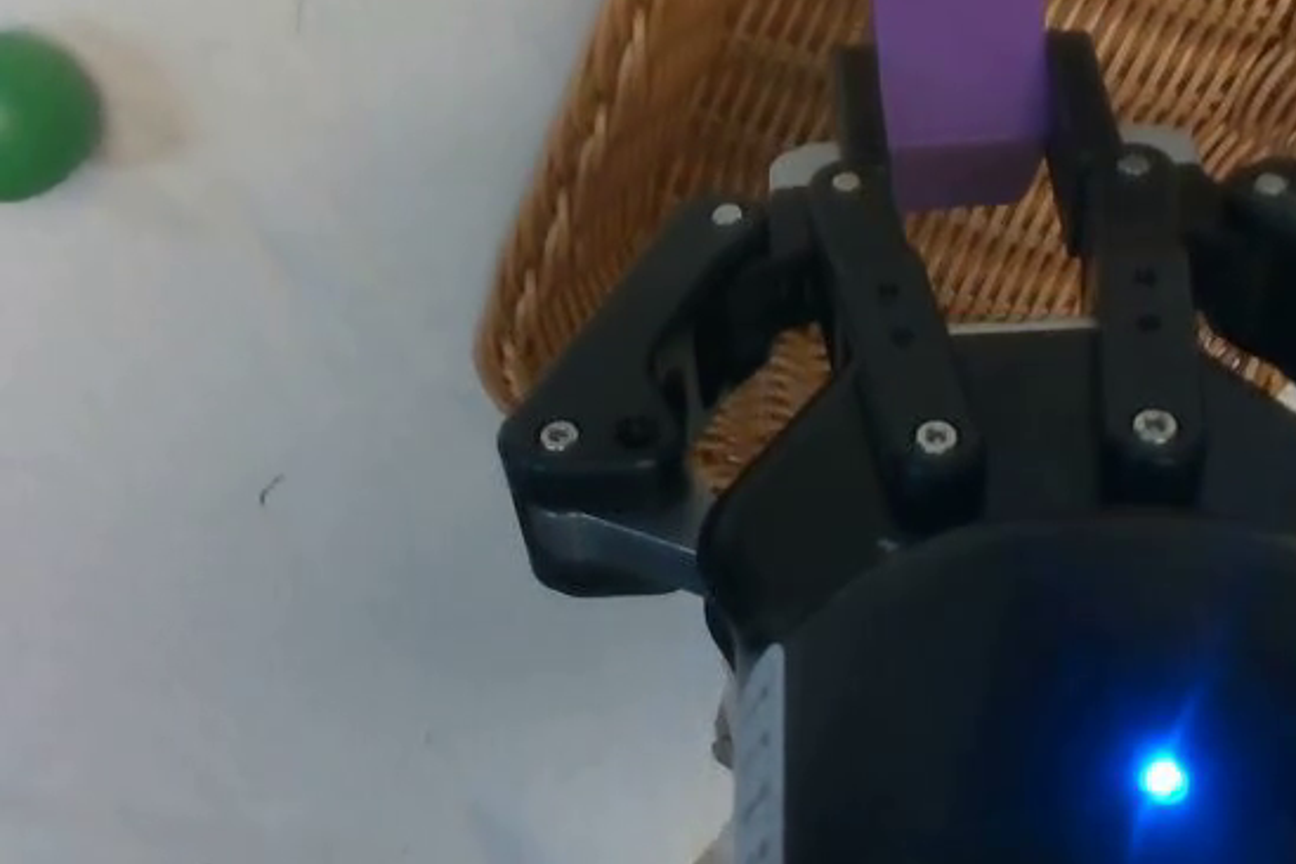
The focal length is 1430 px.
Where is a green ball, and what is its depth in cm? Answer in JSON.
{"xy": [50, 97], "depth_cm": 36.7}
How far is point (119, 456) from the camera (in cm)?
46.6
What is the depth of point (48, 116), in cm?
36.6
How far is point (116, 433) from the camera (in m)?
0.460
